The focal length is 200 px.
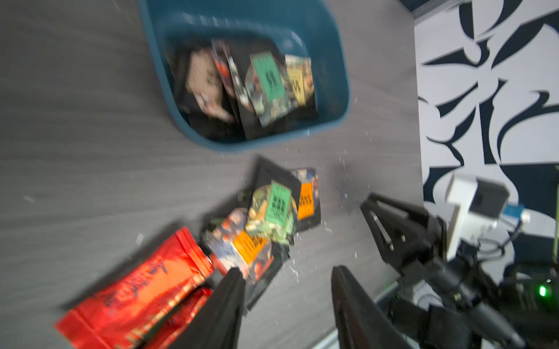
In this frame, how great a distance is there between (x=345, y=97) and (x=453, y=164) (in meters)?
0.544

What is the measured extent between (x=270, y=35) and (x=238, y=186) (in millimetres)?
211

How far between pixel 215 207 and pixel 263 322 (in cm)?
16.4

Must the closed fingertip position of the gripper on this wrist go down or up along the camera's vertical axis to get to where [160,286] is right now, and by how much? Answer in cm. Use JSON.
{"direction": "down", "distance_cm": 5.1}

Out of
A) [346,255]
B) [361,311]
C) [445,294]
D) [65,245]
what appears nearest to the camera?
[361,311]

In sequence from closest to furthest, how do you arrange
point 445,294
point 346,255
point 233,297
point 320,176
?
point 233,297, point 445,294, point 320,176, point 346,255

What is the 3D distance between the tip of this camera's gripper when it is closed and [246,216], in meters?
0.141

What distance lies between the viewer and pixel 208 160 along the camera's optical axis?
23.1 centimetres

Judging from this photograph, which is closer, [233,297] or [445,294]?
[233,297]

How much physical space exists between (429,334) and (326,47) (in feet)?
1.649

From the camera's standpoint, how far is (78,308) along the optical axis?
15.2 cm

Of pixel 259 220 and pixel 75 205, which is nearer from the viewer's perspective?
pixel 75 205

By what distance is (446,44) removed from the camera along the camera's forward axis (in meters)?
0.604

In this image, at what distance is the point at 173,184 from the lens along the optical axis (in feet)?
0.682

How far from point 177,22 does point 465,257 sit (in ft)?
1.367

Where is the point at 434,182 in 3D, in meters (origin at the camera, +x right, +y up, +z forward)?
(0.500, -0.041, 0.647)

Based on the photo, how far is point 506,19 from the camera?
0.507 m

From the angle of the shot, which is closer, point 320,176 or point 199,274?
point 199,274

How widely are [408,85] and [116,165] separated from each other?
0.693 meters

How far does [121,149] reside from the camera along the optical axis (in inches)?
7.23

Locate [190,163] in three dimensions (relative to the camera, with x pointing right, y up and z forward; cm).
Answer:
(-10.4, 0.6, 21.9)

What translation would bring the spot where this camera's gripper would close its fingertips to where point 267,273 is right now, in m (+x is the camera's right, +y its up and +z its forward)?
(-0.020, -0.074, 0.153)

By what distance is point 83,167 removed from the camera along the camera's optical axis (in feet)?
0.551

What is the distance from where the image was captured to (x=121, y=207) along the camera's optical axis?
0.182 m

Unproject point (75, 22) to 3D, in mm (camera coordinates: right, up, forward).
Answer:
(-180, 118, 168)

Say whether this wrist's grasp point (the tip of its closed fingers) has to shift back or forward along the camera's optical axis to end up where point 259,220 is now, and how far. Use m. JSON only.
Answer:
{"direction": "forward", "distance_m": 0.142}

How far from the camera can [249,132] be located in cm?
22.0
